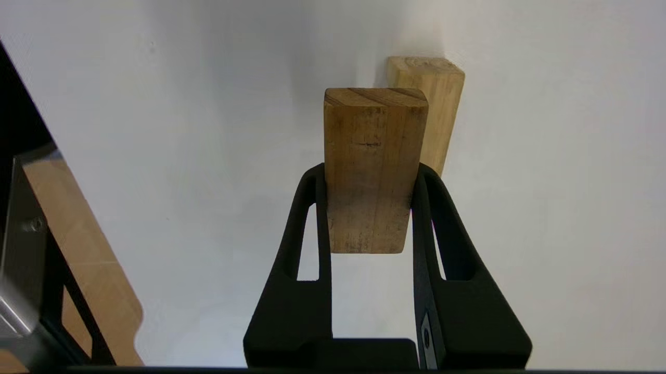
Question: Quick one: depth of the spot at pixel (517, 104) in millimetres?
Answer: roughly 233 mm

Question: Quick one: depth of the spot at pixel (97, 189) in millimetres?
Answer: roughly 239 mm

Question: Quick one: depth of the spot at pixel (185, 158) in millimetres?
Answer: roughly 234 mm

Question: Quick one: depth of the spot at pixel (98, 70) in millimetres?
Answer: roughly 200 mm

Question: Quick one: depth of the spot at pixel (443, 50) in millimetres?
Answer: roughly 210 mm

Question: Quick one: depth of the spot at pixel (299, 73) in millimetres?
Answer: roughly 211 mm

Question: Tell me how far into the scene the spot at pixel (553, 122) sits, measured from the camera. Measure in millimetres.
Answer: roughly 242 mm

